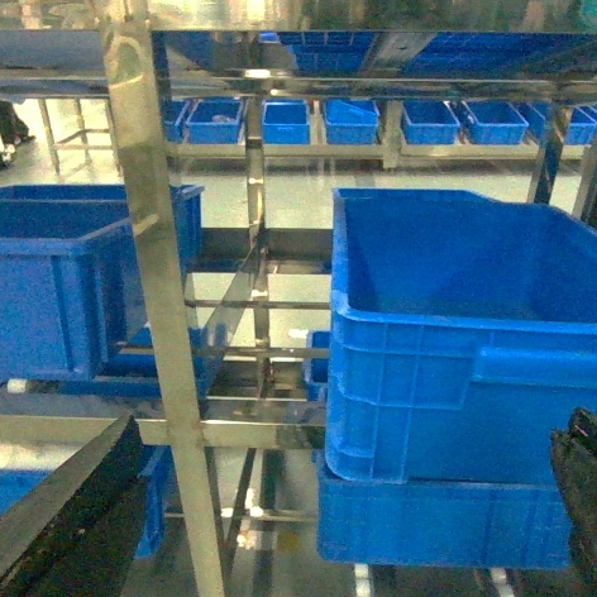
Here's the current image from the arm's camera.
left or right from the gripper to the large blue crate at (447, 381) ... right
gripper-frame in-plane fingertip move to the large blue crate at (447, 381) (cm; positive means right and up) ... [10.2, -18.7]
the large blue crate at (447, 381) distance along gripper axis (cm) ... 24.1
